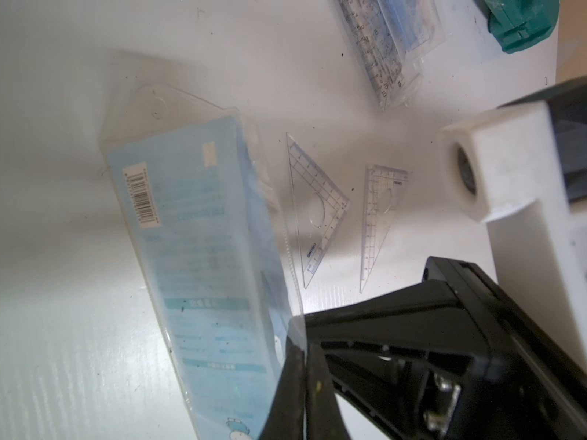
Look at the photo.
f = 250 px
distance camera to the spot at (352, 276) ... 23.0 cm
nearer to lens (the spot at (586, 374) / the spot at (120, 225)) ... the spot at (586, 374)
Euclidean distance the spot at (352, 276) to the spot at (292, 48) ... 18.6 cm
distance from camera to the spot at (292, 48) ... 18.6 cm
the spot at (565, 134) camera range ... 7.0 cm
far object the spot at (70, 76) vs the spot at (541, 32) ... the spot at (541, 32)
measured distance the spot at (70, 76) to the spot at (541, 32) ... 50.0 cm
